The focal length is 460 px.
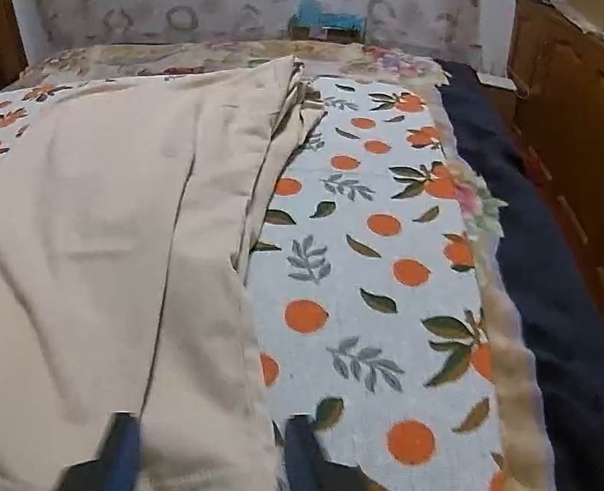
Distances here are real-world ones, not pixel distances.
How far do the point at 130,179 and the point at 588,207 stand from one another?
1575mm

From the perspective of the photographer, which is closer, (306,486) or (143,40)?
(306,486)

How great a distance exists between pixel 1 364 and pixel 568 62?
75.24 inches

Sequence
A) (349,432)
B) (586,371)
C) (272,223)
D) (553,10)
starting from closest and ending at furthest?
(349,432), (272,223), (586,371), (553,10)

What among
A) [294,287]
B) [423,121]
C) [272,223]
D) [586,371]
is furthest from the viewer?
[586,371]

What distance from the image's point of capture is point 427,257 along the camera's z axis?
0.261 m

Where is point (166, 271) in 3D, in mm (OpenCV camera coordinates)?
(-67, 12, 225)

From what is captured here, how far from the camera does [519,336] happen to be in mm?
559

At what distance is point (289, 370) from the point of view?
19.8 centimetres

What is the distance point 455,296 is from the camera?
0.786 feet

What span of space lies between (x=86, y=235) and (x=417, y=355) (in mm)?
189

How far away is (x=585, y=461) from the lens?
17.65 inches

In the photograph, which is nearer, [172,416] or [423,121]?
[172,416]

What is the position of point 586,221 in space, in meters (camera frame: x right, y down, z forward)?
(1.006, -0.120, 1.424)

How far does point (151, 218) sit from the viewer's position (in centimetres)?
25.9

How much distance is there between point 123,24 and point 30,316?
2.280m

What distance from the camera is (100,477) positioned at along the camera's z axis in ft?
0.259

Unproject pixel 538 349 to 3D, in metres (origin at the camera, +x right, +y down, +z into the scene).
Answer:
(0.314, 0.121, 0.547)

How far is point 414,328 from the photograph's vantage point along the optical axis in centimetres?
22.2

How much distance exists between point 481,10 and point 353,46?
3.065ft

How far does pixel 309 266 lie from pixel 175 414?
0.110m

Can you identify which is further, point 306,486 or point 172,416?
point 172,416

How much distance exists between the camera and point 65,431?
15.6 cm
